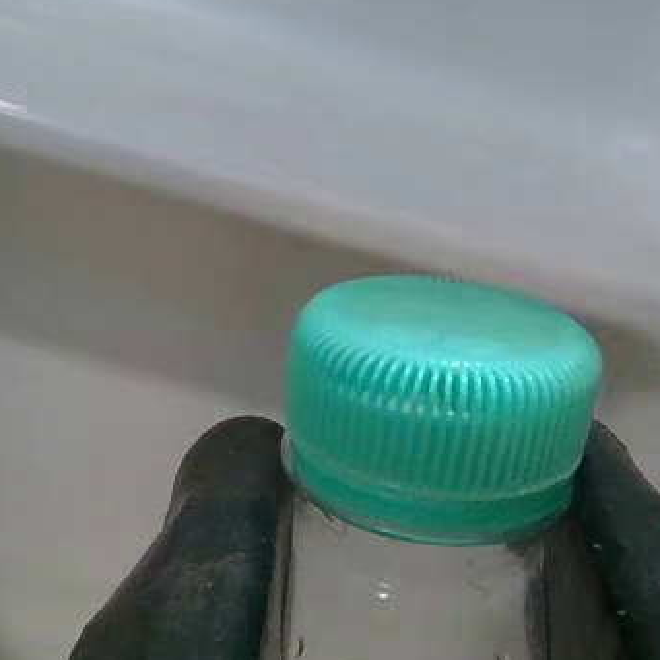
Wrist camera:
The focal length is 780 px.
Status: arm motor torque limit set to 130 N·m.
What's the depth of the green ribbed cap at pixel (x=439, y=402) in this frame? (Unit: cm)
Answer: About 6.7 centimetres
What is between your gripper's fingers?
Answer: A clear bottle is between my gripper's fingers.
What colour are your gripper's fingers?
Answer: My gripper's fingers are black.
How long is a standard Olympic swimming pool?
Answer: A standard Olympic swimming pool is 50 metres long.
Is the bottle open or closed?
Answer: The bottle is closed, with its cap on.
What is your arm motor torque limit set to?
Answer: My arm motor torque limit is set to 130 N·m.
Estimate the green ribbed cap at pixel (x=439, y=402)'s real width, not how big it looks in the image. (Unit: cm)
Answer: About 3.0 centimetres
